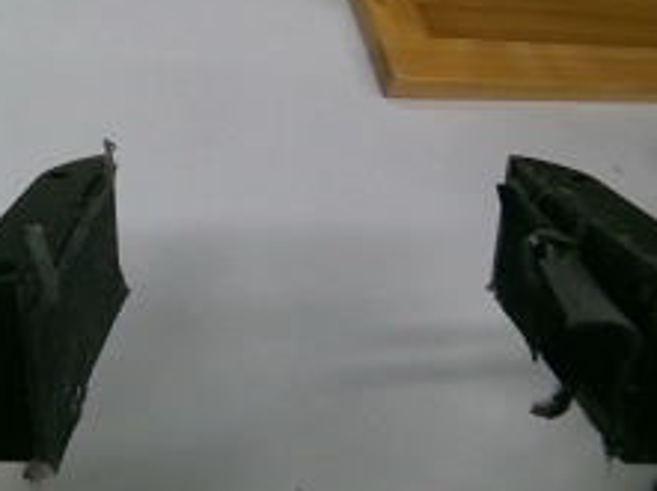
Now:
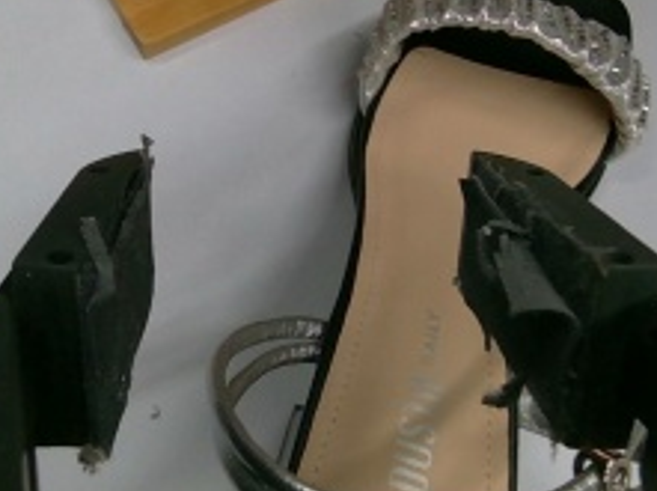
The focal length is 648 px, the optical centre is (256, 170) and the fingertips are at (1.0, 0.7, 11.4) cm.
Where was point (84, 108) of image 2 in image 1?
[305, 116]
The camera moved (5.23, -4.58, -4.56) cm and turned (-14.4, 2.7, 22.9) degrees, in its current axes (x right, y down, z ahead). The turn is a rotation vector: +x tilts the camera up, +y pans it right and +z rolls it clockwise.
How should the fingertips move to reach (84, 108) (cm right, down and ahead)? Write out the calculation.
In image 1: (305, 116)
Lens distortion: small
With the camera's turn undone = (305, 116) rotated by (14.4, -2.7, -22.9) degrees = (217, -60)
Disparity in y = -60 - 108 = -168 px
Pixels from centre = -60 - 170 = -230 px
Depth = (focal length * move down - pixels from centre * move ahead) / disparity = (648 * (-4.58) - (-230) * (-4.56)) / (-168) = (-2967.84 - 1048.8) / (-168) = -4016.64 / (-168) = 23.9 cm
Right of the camera = (x - centre x) * depth / focal length = (84 - 256) * 23.9 / 648 = -6.3 cm
Down from the camera = (y - centre y) * depth / focal length = (108 - 170) * 23.9 / 648 = -2.3 cm
Offset = (right, down, depth) - fingertips = (-6.3, -2.3, 23.9) - (1.0, 0.7, 11.4) = (-7.3, -3.0, 12.5) cm
Between the fingers? no
